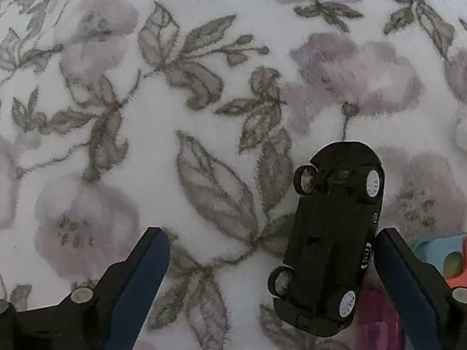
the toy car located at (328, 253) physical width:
3.1 centimeters
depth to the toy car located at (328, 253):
10.3 centimeters
